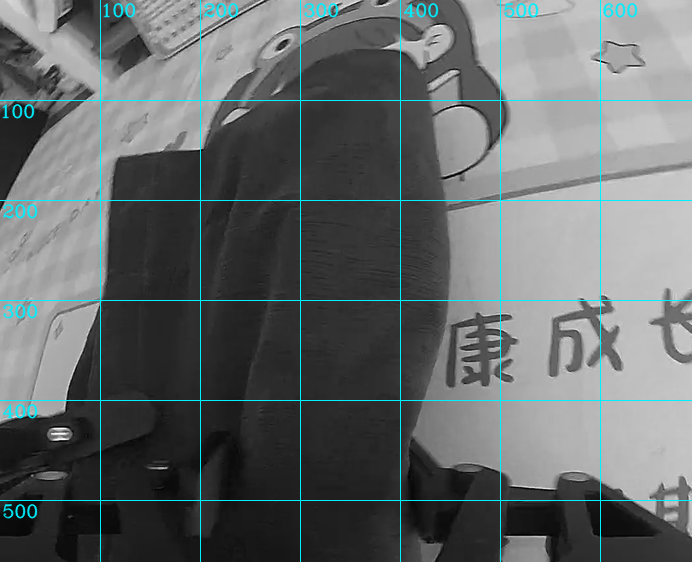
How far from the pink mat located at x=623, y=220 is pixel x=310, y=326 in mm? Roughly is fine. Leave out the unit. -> 121
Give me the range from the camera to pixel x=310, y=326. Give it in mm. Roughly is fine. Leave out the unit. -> 123
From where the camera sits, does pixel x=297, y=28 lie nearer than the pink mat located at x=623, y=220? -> no
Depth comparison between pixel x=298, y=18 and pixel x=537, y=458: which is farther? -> pixel x=298, y=18
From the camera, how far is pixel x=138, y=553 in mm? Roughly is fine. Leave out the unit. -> 57
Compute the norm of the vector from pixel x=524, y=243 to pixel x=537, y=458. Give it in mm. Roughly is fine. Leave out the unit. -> 78
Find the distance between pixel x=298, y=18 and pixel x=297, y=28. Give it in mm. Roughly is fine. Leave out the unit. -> 16
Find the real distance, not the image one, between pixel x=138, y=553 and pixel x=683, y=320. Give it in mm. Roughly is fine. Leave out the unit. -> 161
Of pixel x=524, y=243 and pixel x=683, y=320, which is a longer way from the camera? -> pixel x=524, y=243
